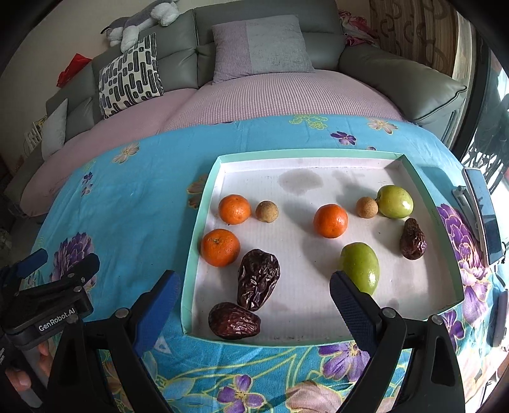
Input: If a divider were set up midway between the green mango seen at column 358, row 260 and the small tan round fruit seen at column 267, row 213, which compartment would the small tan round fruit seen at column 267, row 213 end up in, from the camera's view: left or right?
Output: Left
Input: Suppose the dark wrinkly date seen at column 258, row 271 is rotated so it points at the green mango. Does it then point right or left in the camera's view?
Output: Right
